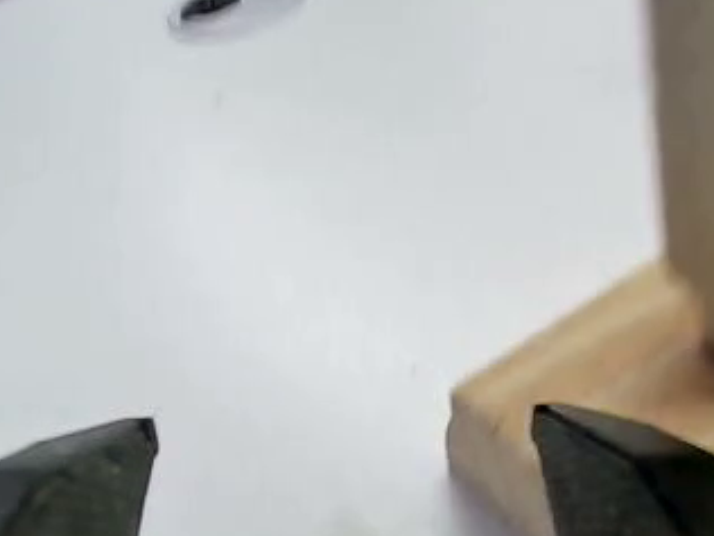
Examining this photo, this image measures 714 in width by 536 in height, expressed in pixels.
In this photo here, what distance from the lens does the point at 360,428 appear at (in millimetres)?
161

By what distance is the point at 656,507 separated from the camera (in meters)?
0.07

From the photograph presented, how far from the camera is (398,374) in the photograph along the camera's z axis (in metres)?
0.17

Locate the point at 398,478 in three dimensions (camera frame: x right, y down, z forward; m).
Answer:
(0.010, 0.047, 0.149)

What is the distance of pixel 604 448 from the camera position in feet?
0.25

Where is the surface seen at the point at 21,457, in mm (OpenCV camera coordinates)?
(-36, 20, 69)

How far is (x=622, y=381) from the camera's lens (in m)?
0.13

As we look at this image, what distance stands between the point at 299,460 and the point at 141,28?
263mm

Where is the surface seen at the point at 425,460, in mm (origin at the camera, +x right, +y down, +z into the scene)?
(16, 44, 154)

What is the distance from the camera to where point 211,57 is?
32.0 centimetres

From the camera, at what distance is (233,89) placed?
0.985 feet

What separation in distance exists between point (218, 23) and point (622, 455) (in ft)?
1.03

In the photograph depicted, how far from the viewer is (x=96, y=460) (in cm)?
7.5

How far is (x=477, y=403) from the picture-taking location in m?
0.14
